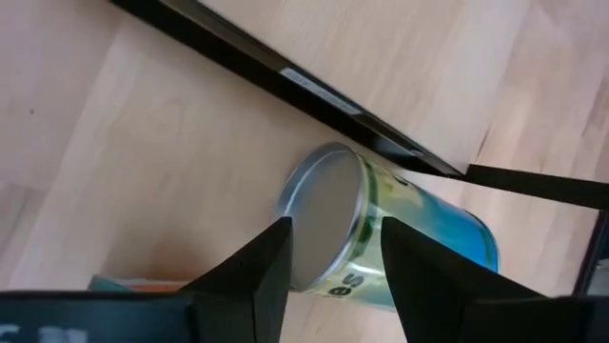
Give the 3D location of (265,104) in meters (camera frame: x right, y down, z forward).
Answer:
(-0.023, -0.039, 0.170)

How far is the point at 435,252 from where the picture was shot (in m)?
0.077

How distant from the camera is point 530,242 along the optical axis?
0.313 m

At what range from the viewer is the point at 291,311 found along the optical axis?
0.190 m

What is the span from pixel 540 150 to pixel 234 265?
13.69 inches

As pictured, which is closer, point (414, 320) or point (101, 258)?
point (414, 320)

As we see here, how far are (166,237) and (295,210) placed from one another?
66 mm

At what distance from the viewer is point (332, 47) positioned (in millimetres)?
137

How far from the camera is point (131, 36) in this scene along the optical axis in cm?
13.9

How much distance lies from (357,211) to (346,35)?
0.264 feet

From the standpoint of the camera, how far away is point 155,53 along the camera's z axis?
0.143 meters

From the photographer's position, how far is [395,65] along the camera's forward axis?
0.155m

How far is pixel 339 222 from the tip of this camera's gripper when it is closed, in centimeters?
1.9

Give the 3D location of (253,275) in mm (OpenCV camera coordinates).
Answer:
(-11, 21, 64)

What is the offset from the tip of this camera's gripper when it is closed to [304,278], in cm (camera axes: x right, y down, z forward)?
(-1.1, 2.5, 2.0)

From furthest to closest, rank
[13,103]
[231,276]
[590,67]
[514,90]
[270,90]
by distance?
1. [590,67]
2. [514,90]
3. [270,90]
4. [13,103]
5. [231,276]

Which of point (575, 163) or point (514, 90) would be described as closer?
point (514, 90)

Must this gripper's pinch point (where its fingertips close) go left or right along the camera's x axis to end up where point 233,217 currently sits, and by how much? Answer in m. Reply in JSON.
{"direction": "left", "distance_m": 0.050}

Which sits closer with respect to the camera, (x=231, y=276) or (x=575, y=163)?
(x=231, y=276)

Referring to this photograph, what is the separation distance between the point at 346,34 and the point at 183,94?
0.083 m

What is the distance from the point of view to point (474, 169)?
0.173 metres

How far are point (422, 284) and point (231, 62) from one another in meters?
0.135

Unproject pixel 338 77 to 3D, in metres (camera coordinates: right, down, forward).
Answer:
(0.014, -0.044, 0.140)

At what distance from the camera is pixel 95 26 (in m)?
0.132

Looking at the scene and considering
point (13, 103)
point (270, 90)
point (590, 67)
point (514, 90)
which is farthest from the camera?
point (590, 67)

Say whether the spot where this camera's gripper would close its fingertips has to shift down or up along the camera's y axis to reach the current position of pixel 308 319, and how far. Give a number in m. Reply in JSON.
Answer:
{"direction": "down", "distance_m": 0.074}
